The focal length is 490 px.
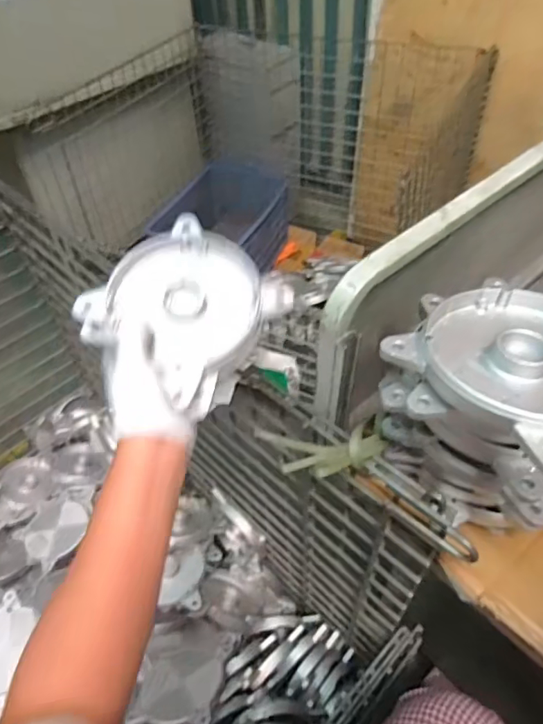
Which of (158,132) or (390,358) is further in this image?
(158,132)

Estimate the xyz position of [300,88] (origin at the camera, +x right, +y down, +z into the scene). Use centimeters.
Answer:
(10.3, -100.9, 184.1)

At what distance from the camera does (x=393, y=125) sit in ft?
5.232

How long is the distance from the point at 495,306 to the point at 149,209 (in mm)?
1518

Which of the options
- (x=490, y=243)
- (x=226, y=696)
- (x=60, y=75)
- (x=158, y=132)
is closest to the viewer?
(x=490, y=243)

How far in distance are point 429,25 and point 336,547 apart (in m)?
1.458

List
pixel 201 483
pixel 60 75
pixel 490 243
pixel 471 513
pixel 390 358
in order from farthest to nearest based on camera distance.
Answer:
pixel 60 75
pixel 201 483
pixel 490 243
pixel 471 513
pixel 390 358

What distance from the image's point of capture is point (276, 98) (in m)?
1.851

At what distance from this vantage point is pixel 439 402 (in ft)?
1.171

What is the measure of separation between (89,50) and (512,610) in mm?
1783

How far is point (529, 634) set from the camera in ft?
1.404

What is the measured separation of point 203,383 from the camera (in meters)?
0.426

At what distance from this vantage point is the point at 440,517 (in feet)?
1.377

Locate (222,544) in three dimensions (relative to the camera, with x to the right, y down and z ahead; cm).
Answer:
(-10.4, 38.3, 101.1)

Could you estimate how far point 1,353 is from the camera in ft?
3.755

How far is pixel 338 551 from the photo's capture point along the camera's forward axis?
660mm

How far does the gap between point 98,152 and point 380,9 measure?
930mm

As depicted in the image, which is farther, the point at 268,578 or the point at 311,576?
the point at 268,578

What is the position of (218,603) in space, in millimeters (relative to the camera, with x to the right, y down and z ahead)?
(-108, 487, 969)

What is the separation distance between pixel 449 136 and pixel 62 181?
1153mm

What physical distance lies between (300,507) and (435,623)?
0.467 meters

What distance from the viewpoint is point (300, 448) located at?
0.467 m

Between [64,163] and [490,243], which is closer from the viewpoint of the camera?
[490,243]
